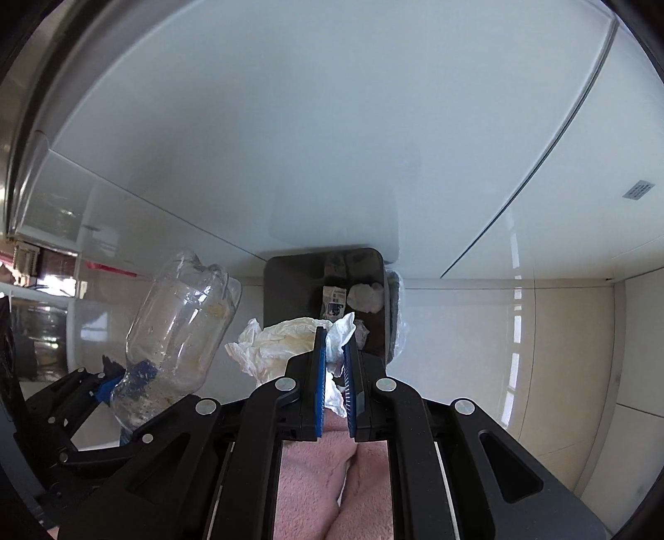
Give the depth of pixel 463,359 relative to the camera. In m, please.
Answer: 0.629m
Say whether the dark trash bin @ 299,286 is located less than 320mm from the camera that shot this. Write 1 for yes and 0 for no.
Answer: 0
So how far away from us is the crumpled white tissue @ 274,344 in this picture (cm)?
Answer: 12.2cm
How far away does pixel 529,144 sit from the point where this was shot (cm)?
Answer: 11.0cm
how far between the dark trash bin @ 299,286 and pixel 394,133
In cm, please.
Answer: 38.2cm
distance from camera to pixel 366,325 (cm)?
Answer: 50.0cm
